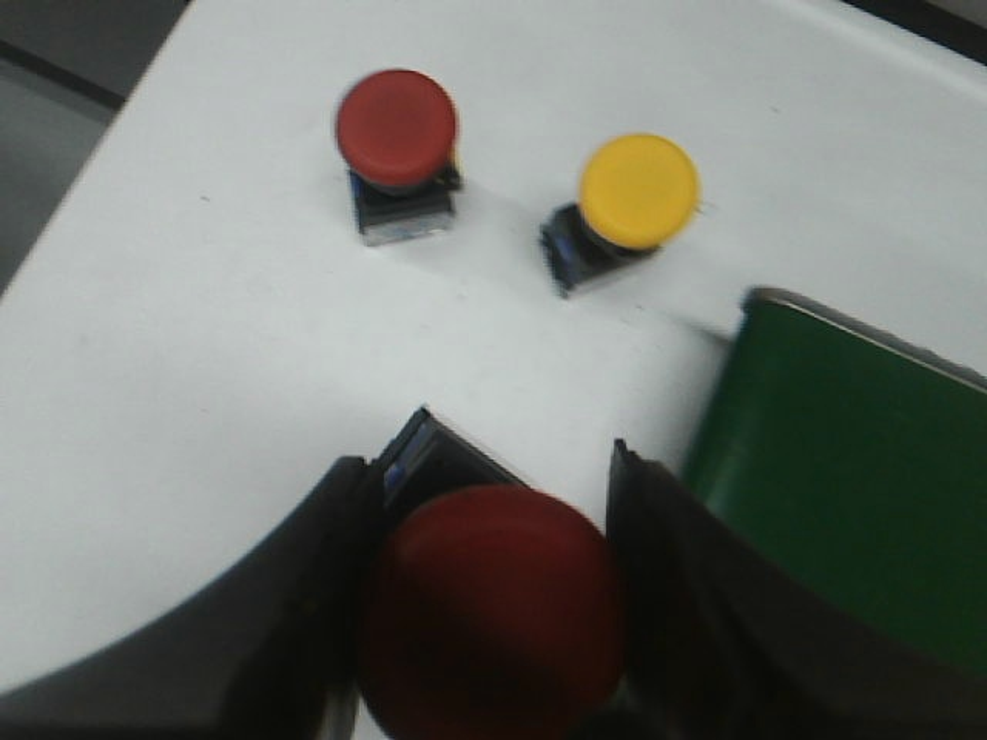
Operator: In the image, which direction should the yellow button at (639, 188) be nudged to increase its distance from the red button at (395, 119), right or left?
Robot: right
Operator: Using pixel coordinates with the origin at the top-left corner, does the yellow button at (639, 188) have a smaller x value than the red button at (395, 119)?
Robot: no
